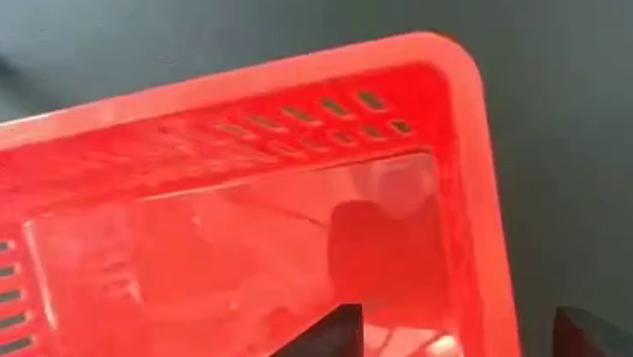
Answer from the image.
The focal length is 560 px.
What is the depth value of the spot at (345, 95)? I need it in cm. 9.5 centimetres.
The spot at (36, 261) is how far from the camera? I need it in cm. 18.8 centimetres.
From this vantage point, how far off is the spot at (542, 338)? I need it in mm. 141 millimetres.
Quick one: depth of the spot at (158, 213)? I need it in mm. 174 millimetres.
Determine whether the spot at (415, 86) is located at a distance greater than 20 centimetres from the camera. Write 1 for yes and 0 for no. 0
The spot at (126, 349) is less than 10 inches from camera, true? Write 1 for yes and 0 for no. 1
